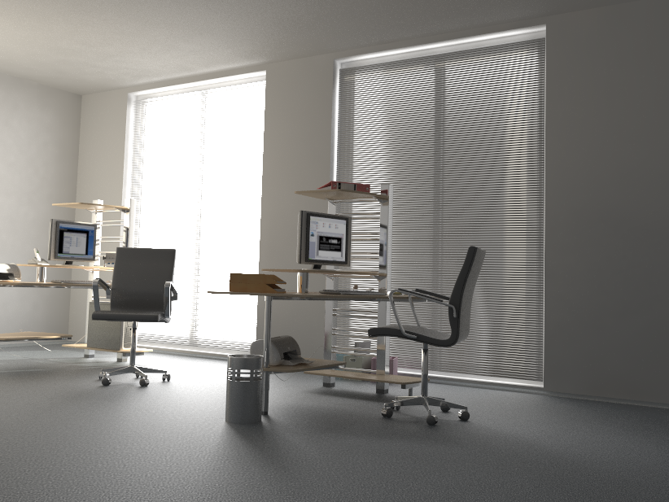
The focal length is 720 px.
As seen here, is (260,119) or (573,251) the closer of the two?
(573,251)

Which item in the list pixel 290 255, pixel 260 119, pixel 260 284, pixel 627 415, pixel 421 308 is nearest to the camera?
pixel 260 284

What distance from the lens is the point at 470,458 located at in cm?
345

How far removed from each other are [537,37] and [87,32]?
394 centimetres

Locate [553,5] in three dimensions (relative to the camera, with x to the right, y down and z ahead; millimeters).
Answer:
(1689, -1893, 5523)

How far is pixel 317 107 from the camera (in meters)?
6.86

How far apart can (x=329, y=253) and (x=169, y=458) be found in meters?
2.29

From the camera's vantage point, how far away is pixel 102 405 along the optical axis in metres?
4.51

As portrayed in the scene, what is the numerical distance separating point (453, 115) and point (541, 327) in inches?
76.1

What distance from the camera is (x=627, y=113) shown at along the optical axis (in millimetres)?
5401

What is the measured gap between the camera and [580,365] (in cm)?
549

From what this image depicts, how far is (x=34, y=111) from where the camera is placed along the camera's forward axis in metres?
8.13

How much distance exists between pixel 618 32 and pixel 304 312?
3571 mm

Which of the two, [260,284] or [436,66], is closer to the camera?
[260,284]

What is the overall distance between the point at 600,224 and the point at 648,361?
105 cm

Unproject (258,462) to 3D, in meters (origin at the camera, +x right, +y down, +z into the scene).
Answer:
(-0.34, 0.94, 3.23)

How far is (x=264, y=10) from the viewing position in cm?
577

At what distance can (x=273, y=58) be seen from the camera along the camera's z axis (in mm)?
7045

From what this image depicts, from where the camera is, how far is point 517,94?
5917 millimetres

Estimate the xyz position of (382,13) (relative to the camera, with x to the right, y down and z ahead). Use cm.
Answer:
(38, -192, 578)

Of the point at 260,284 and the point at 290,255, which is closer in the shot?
the point at 260,284

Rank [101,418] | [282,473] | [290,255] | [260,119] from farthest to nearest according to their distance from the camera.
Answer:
[260,119]
[290,255]
[101,418]
[282,473]

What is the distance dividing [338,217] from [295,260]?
1.69 metres
